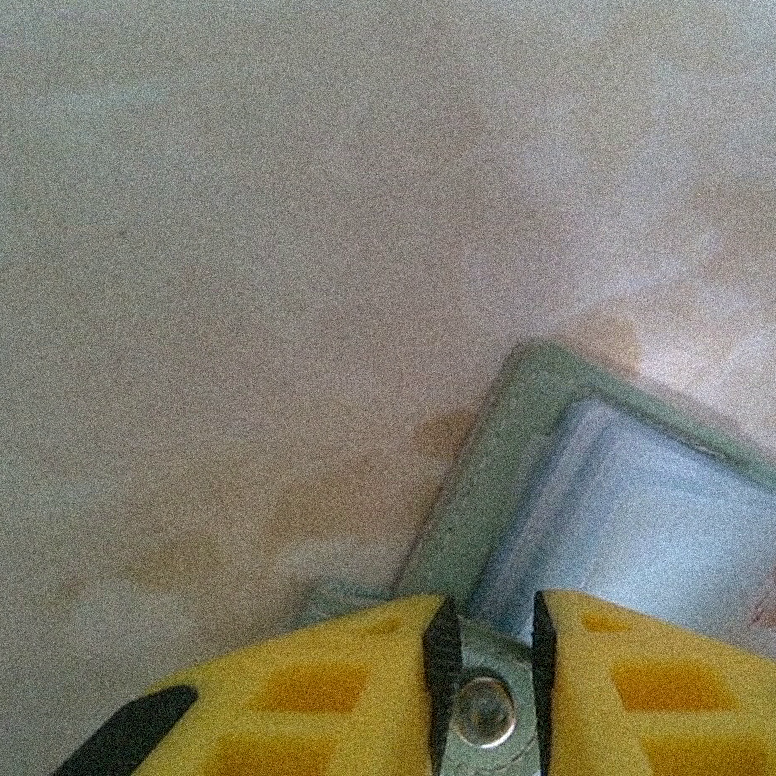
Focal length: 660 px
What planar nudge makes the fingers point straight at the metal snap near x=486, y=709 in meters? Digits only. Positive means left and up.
[0.000, -0.014]
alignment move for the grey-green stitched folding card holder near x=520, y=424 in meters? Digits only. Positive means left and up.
[-0.004, 0.025]
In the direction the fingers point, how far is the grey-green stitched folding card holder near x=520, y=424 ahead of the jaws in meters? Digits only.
0.012
